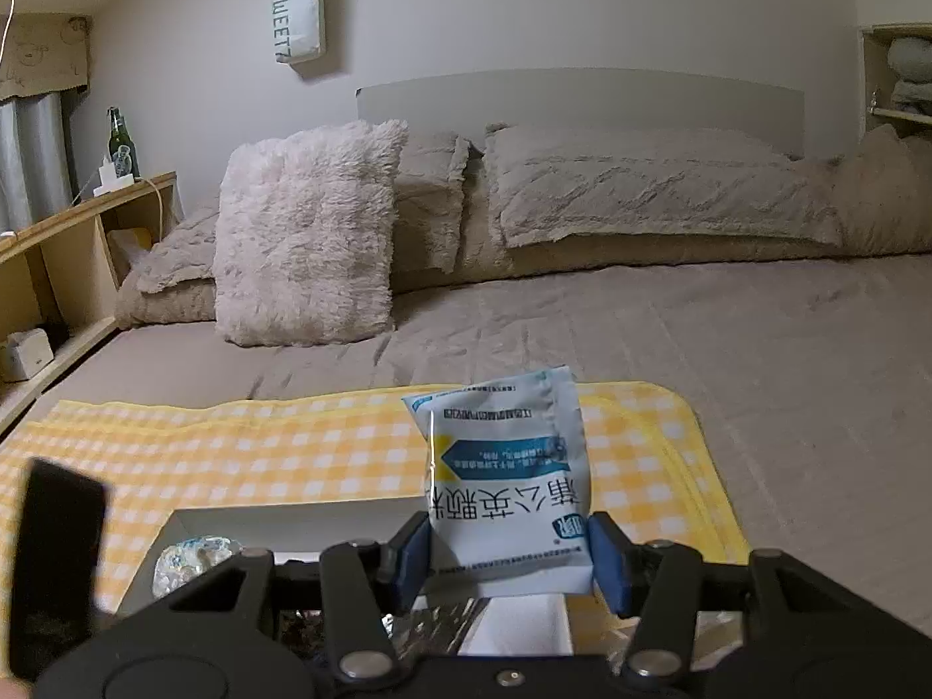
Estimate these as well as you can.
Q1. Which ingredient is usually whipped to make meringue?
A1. Egg whites

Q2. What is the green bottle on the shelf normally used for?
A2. It is normally used to hold a drink.

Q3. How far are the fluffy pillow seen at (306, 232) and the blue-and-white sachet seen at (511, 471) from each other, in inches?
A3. Looks like 26.8in.

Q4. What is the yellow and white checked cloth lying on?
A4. The bed

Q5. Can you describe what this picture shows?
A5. A gripper holds a small printed packet above an open box on a checked cloth, with a bed and pillows behind it.

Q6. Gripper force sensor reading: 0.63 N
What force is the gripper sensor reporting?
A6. 0.63 N

